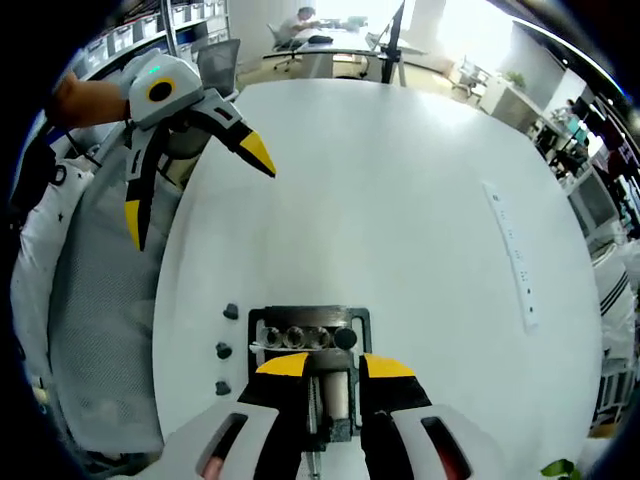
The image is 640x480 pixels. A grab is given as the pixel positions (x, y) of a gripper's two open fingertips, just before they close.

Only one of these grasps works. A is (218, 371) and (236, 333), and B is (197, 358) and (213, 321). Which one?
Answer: A

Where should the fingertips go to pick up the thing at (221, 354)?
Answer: [[222, 333], [227, 367]]

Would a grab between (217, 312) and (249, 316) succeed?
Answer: Yes

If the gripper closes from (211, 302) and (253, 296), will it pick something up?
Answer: No

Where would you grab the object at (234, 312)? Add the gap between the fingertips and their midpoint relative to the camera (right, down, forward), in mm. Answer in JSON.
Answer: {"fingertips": [[231, 293], [231, 331]], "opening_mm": 46, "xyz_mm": [-117, 68, 226]}

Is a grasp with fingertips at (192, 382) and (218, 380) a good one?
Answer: No

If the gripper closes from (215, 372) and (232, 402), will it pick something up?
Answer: Yes

